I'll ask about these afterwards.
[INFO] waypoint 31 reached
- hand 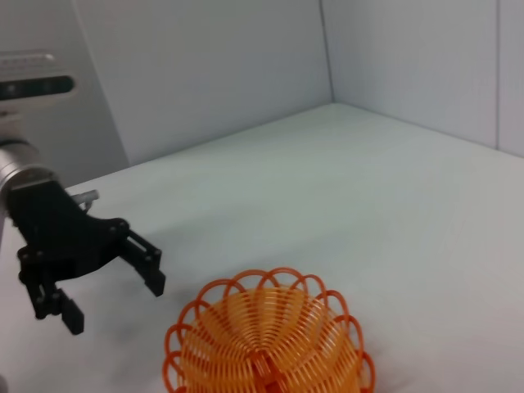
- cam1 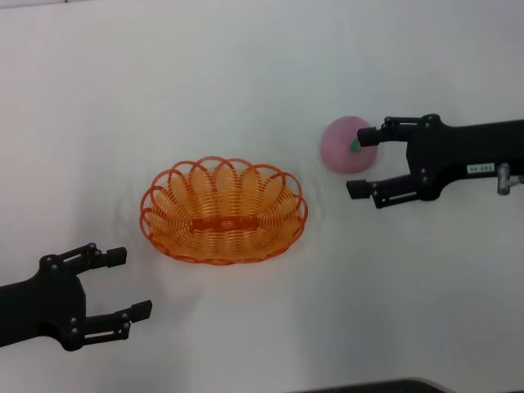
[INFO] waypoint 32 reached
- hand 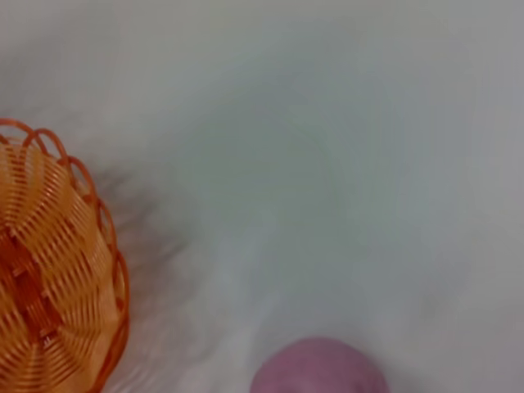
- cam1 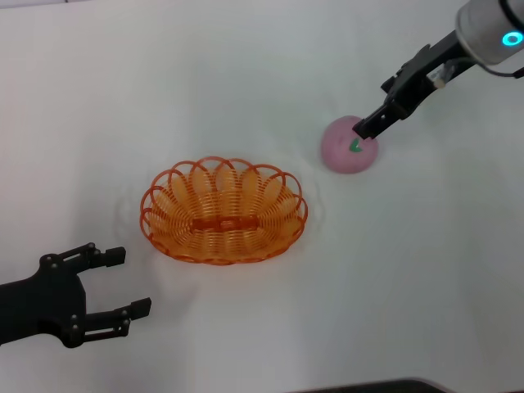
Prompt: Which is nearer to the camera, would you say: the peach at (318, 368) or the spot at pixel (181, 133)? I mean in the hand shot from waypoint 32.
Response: The peach at (318, 368)

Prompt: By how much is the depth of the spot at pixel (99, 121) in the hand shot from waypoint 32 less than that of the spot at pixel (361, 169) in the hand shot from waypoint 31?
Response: 30.5 cm

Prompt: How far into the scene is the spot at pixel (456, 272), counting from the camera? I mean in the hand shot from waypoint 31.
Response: About 40.6 cm

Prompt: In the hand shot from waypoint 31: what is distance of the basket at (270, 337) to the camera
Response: About 37.1 cm

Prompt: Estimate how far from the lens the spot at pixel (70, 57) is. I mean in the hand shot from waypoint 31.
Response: About 79.3 cm

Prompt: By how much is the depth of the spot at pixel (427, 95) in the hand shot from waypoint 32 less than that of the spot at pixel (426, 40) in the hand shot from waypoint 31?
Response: 33.1 cm

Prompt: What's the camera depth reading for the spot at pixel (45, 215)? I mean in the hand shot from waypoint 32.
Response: About 28.8 cm

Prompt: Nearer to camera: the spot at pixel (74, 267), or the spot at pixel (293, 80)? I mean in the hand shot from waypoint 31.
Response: The spot at pixel (74, 267)

